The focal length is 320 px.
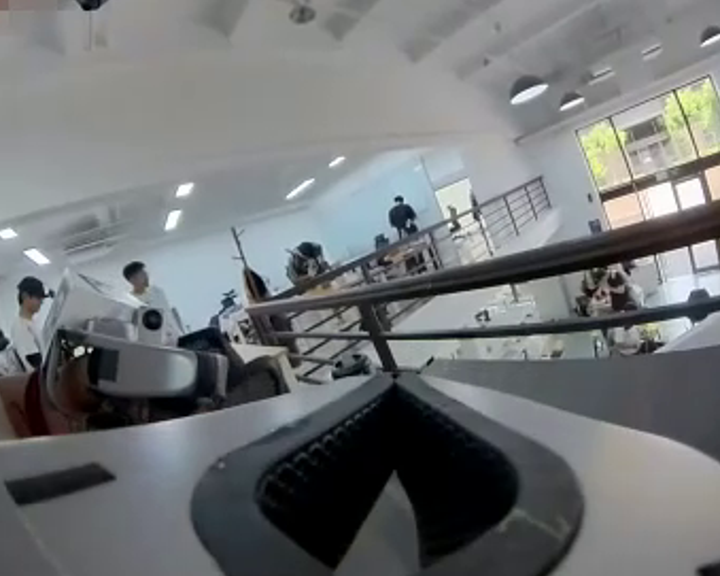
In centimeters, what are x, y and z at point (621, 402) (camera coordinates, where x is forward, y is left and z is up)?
(48.0, -46.6, -23.3)

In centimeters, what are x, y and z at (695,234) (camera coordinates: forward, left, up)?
(44.1, -66.6, 7.4)

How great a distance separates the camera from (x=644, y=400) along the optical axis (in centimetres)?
44.9

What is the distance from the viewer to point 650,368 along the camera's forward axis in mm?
499

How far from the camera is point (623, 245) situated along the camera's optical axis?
0.561 metres

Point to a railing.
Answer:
(674, 251)

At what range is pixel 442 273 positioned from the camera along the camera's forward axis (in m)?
0.984

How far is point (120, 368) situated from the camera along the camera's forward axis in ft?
0.590

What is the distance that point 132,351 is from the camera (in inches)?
7.09

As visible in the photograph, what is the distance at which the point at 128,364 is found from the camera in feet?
0.588

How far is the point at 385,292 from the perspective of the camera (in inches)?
46.86
